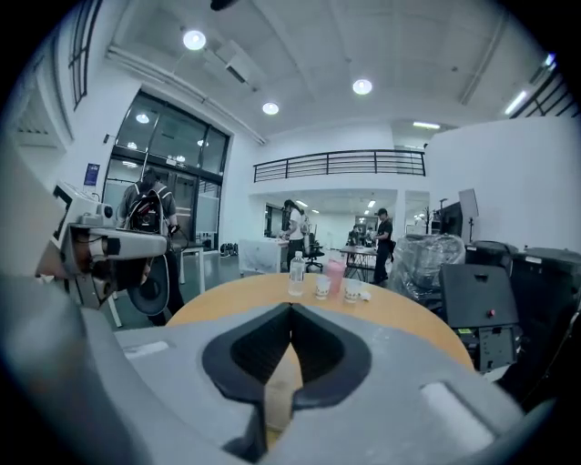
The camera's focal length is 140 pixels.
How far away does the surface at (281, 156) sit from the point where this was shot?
about 499 centimeters
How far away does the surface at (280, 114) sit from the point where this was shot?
about 412 centimeters
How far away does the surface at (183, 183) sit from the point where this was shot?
about 344 centimeters
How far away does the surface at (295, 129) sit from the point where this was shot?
about 482 centimeters
